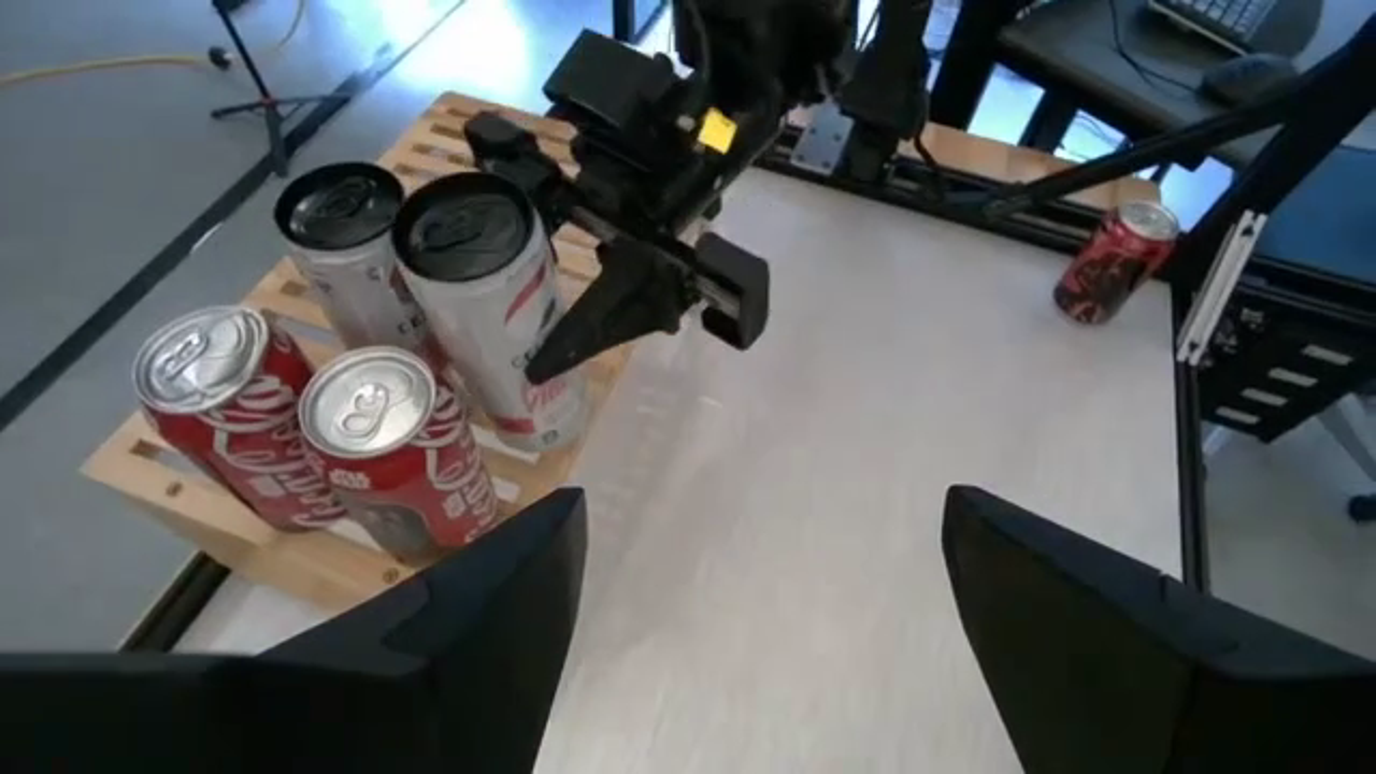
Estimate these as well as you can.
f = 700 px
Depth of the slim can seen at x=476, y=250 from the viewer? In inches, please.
11.3
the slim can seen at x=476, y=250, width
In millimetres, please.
60
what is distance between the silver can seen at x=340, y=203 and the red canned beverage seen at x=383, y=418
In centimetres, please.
10.1
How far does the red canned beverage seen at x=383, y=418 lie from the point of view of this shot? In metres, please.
0.279
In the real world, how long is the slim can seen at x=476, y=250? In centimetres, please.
15.3
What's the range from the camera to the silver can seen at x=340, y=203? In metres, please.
0.303
